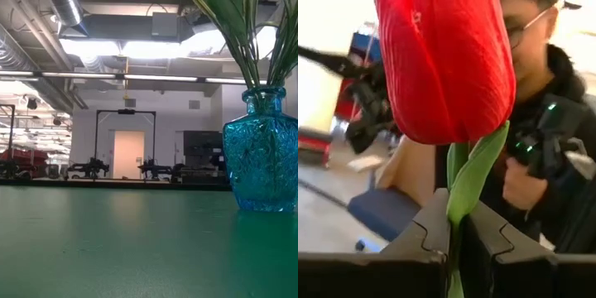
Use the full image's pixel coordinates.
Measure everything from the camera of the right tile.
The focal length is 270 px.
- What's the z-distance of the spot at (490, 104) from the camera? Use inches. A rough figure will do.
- 3 inches
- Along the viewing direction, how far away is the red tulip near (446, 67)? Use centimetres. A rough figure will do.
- 7 centimetres
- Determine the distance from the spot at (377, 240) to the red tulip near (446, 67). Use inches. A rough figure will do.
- 84 inches
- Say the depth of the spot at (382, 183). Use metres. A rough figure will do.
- 1.70 metres
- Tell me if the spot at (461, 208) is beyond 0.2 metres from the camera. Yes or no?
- no
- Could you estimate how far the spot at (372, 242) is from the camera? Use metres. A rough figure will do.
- 1.96 metres
